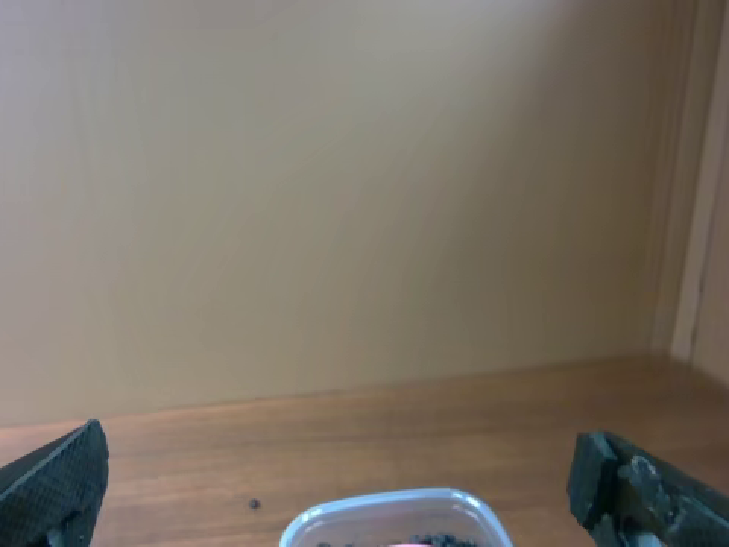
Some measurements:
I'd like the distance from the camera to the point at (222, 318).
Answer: In camera coordinates, the point at (222, 318) has a depth of 63.2 centimeters.
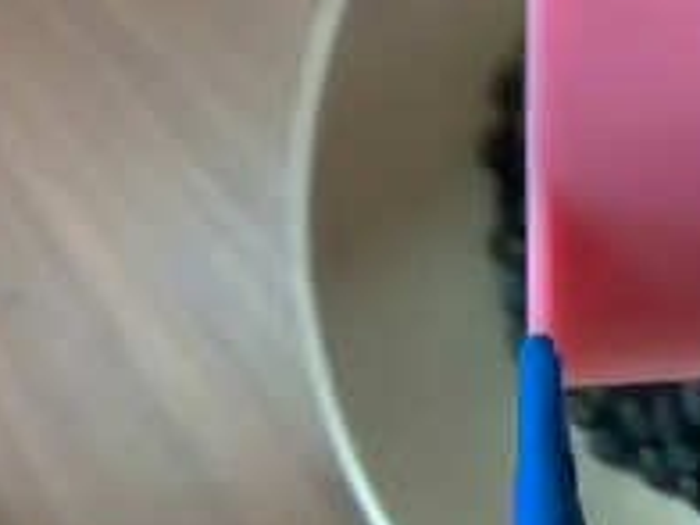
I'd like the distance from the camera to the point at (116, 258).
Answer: In camera coordinates, the point at (116, 258) has a depth of 40.7 centimeters.
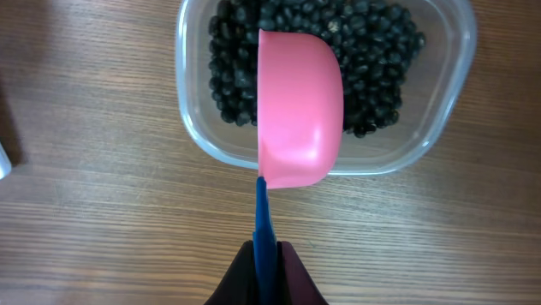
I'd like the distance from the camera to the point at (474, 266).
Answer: In camera coordinates, the point at (474, 266) has a depth of 34.4 centimeters.
